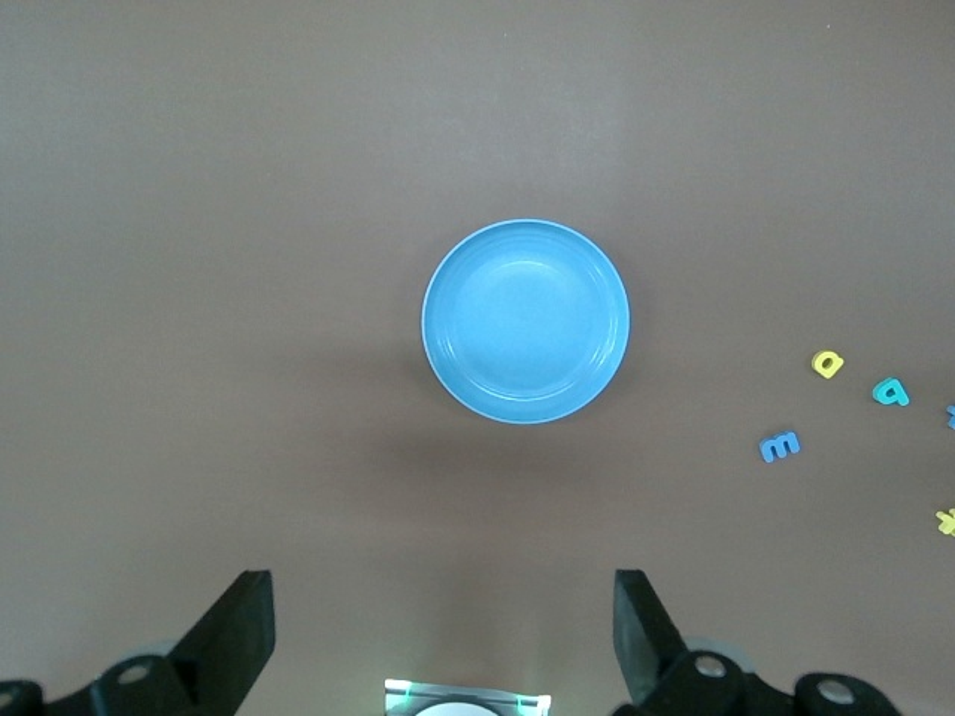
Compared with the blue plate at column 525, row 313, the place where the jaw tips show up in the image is lower.
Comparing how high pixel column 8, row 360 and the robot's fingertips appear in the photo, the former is higher.
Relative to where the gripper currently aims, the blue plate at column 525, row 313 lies 5 centimeters right and 8 centimeters up.
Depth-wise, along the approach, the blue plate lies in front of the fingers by 41 centimeters.
